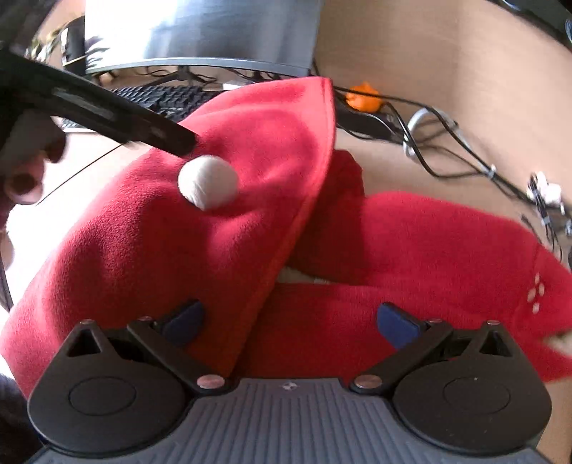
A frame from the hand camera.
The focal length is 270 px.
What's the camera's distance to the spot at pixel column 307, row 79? 22.5 cm
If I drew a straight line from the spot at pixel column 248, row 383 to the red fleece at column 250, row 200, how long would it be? 13.4 cm
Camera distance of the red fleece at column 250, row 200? 17.6 cm
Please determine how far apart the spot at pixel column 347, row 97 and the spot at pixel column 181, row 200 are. 33.4 cm
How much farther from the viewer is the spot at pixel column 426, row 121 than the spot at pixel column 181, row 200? 18.0 cm
